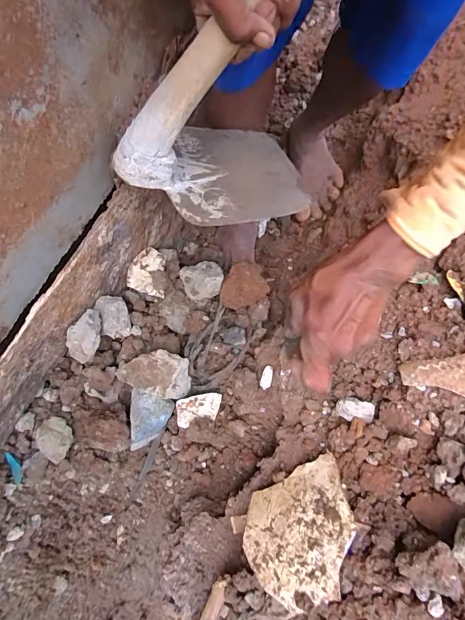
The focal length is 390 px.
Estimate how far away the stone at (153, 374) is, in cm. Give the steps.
Opposite edges: (120, 365), (190, 388)
Actual size ≈ 11.5 cm
Size in pixels = sqrt((190 - 120)^2 + (388 - 365)^2) = 74 px
Depth = focal length * actual size / size in pixels = 390 * 11.5 / 74 = 60.6 cm
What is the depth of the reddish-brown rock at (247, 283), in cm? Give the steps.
Opposite edges: (221, 288), (270, 288)
Actual size ≈ 7.8 cm
Size in pixels = 270 - 221 = 49 px
Depth = focal length * actual size / size in pixels = 390 * 7.8 / 49 = 62.1 cm
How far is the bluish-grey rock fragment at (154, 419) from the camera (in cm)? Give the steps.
Opposite edges: (135, 388), (135, 450)
Actual size ≈ 10.0 cm
Size in pixels = 450 - 388 = 62 px
Depth = focal length * actual size / size in pixels = 390 * 10.0 / 62 = 62.9 cm
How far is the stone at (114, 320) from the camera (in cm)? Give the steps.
Opposite edges: (113, 296), (113, 339)
Actual size ≈ 7.0 cm
Size in pixels = 339 - 296 = 43 px
Depth = focal length * actual size / size in pixels = 390 * 7.0 / 43 = 63.5 cm
